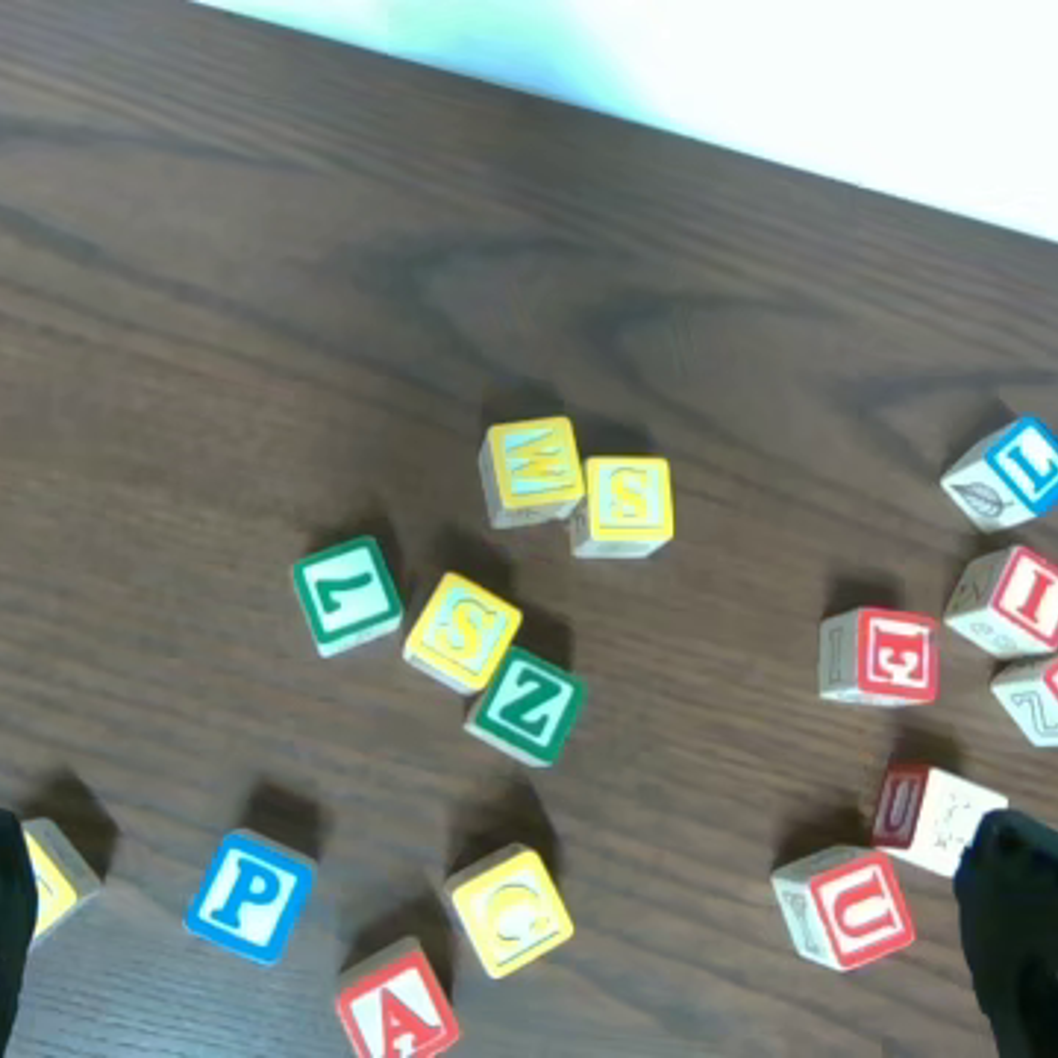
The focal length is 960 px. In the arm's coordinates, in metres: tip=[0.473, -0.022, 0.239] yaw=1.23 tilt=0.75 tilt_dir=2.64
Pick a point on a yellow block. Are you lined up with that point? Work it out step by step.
Yellow block: at (512, 912)
Going straight down, the gripper lands at: (374, 824)
Gap right in the image ≈ 0.043 m
Gap up in the image ≈ -0.025 m
Image right, in the arm's axes = (cos(yaw), sin(yaw)) = (cos(1.23), sin(1.23)) = (0.334, 0.942)
Image up, in the arm's axes = (-sin(yaw), cos(yaw)) = (-0.942, 0.334)
Move = gap right · image right + gap up · image up = 0.043 · (0.334, 0.942) + (-0.025) · (-0.942, 0.334) = (0.038, 0.032) m
Target = tip + move = (0.473, -0.022) + (0.038, 0.032) = (0.511, 0.010) m
Length of the move = √(0.038² + 0.032²) = 0.050 m
Lined up (within 0.02 m)? 0.050 ≥ 0.02, so no
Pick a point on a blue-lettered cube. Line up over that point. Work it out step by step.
Blue-lettered cube: at (257, 886)
Going straight down, the gripper lands at: (374, 824)
Gap right in the image ≈ -0.036 m
Gap up in the image ≈ -0.018 m
Image right, in the arm's axes = (cos(yaw), sin(yaw)) = (cos(1.23), sin(1.23)) = (0.334, 0.942)
Image up, in the arm's axes = (-sin(yaw), cos(yaw)) = (-0.942, 0.334)
Move = gap right · image right + gap up · image up = -0.036 · (0.334, 0.942) + (-0.018) · (-0.942, 0.334) = (0.005, -0.040) m
Target = tip + move = (0.473, -0.022) + (0.005, -0.040) = (0.478, -0.062) m
Length of the move = √(0.005² + (-0.040)²) = 0.040 m
Already lined up (within 0.02 m)? 0.040 ≥ 0.02, so no
